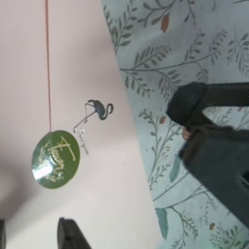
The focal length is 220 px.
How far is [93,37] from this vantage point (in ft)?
0.36

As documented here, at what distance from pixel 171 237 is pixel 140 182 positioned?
6.8cm

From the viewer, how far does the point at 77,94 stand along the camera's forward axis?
0.11m

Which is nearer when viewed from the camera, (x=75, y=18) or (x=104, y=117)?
(x=75, y=18)

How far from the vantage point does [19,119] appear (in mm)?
87

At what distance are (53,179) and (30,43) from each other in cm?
6.1

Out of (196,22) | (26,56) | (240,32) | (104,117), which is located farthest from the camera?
(240,32)

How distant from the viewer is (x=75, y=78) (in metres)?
0.11

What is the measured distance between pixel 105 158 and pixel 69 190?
1.05 inches

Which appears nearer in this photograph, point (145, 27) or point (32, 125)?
point (32, 125)

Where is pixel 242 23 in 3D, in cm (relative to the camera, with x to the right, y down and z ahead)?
(8.9, -7.8, 22.4)

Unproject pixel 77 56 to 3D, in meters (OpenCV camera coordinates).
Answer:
(-0.022, -0.031, 0.105)

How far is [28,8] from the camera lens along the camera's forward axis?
0.08 meters

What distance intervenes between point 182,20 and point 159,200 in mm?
115

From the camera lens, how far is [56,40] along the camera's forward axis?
0.310 ft

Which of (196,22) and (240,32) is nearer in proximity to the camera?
(196,22)

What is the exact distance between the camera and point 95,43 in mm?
113

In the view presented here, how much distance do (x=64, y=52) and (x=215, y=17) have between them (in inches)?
5.36

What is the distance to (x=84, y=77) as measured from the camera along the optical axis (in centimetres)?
11.0

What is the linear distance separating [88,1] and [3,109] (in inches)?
2.51

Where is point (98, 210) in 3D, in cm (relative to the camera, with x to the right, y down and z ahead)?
(-1.5, 4.5, 13.3)

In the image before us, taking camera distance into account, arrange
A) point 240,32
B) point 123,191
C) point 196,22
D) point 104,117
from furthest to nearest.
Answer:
point 240,32 > point 196,22 > point 123,191 > point 104,117

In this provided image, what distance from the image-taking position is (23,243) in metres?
0.10
